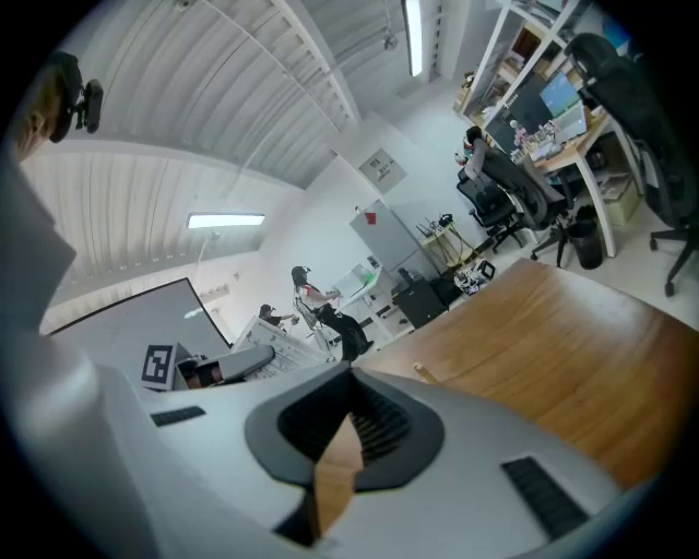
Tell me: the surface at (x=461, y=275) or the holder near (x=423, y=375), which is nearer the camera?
the holder near (x=423, y=375)
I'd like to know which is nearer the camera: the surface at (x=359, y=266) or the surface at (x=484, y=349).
the surface at (x=484, y=349)
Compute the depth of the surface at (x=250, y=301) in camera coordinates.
12.7 ft
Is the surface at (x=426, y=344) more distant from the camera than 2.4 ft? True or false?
false
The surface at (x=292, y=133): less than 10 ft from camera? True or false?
true
